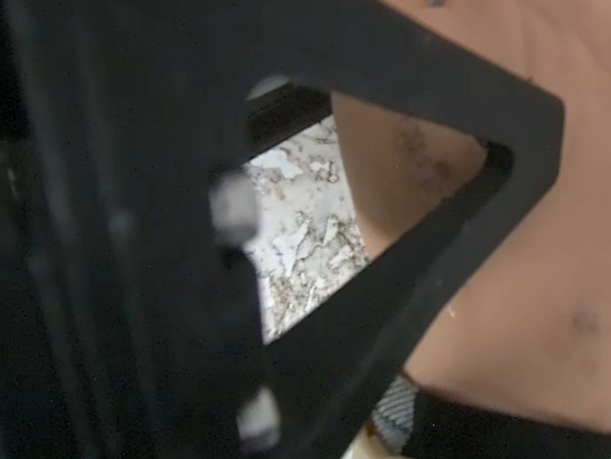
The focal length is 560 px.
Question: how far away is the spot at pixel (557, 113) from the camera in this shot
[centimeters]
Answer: Roughly 8.6 centimeters.

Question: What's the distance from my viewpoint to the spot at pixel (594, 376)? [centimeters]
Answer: It's 8.9 centimeters away.

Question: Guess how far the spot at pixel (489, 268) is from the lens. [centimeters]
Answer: Depth: 9.4 centimeters.

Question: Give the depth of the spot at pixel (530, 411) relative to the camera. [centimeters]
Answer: It's 9.3 centimeters away.

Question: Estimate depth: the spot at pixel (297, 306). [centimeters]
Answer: I'd estimate 16.5 centimeters.

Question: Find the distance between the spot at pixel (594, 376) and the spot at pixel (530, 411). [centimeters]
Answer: approx 1.3 centimeters

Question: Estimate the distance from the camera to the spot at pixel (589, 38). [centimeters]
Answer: That's 8.8 centimeters.

